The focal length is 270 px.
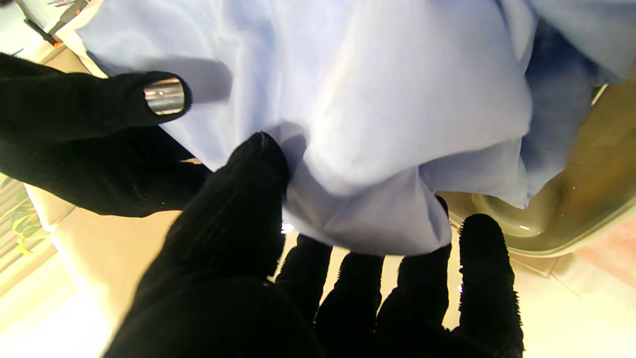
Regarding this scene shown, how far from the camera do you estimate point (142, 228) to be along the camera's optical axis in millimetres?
343

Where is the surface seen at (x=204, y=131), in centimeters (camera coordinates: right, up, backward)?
(-6.2, 2.8, -14.3)

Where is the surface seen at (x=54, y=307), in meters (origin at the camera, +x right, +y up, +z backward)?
(-0.325, -0.150, -0.324)

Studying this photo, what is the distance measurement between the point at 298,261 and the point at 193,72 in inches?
4.13

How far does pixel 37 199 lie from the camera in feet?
1.351

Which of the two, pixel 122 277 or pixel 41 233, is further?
pixel 41 233

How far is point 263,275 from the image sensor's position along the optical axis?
6.8cm

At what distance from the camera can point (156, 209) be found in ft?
0.531

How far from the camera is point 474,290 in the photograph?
0.102 meters

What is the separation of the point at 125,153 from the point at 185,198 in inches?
1.63

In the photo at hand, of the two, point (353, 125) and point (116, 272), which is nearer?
point (353, 125)

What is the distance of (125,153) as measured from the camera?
6.16 inches

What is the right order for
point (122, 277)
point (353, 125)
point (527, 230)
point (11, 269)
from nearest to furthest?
point (353, 125)
point (527, 230)
point (122, 277)
point (11, 269)

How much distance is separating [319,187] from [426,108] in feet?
0.127

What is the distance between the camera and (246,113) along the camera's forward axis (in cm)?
11.5

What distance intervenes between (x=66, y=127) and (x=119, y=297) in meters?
0.261

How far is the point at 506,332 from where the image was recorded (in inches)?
3.57

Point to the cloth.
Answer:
(348,99)
